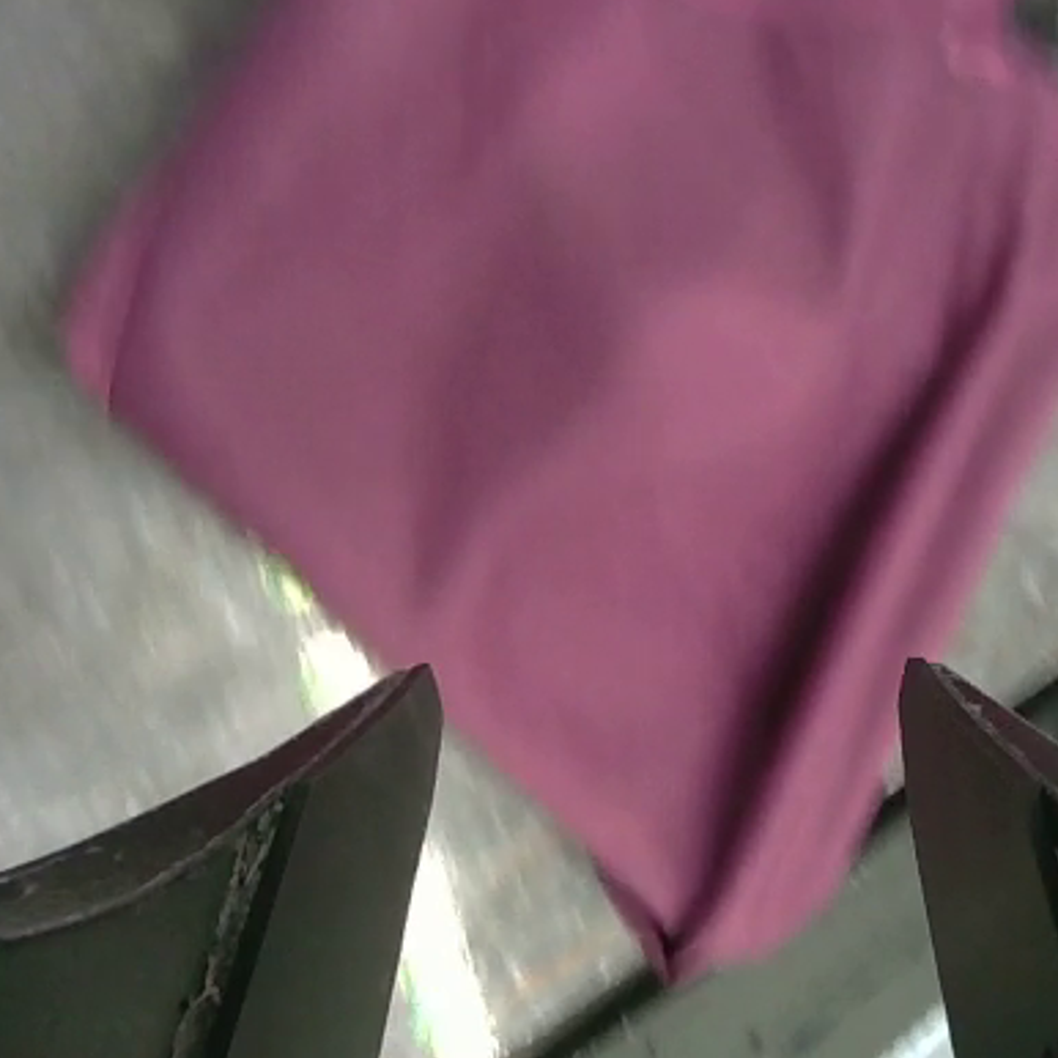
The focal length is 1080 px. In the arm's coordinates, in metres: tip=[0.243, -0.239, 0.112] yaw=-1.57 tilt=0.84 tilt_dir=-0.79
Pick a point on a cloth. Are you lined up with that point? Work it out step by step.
Cloth: pixel (618, 305)
Spot straight below the gripper: (371, 529)
Gap right in the image ~ 0.066 m
Gap up in the image ~ 0.042 m
Image right, in the arm's axes = (cos(yaw), sin(yaw)) = (cos(-1.57), sin(-1.57)) = (0.001, -1.000)
Image up, in the arm's axes = (-sin(yaw), cos(yaw)) = (1.000, 0.001)
Move = gap right * image right + gap up * image up = 0.066 * (0.001, -1.000) + 0.042 * (1.000, 0.001) = (0.042, -0.066) m
Goal = tip + move = (0.243, -0.239) + (0.042, -0.066) = (0.285, -0.305) m
Length of the move = sqrt(0.042**2 + (-0.066)**2) = 0.078 m
Lined up (within 0.02 m)? 0.078 >= 0.02, so no
